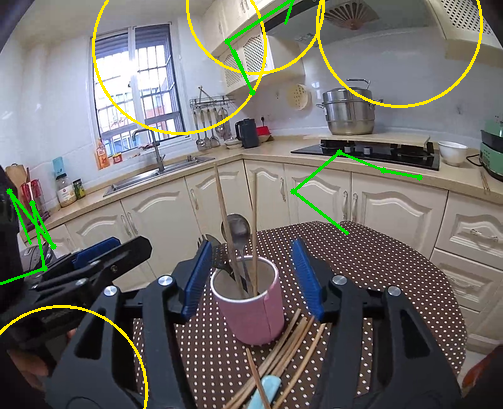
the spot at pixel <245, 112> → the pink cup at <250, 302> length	196.0 centimeters
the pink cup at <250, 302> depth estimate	17.0 centimeters
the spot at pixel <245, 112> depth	188.4 centimeters
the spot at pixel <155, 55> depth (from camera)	135.9 centimeters
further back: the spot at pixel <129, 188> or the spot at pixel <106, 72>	The spot at pixel <106, 72>
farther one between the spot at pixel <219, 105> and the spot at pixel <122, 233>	The spot at pixel <219, 105>
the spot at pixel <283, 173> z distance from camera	103.1 centimeters
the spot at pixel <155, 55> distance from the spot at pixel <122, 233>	164.9 centimeters
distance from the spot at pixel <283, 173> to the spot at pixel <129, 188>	88.3 centimeters
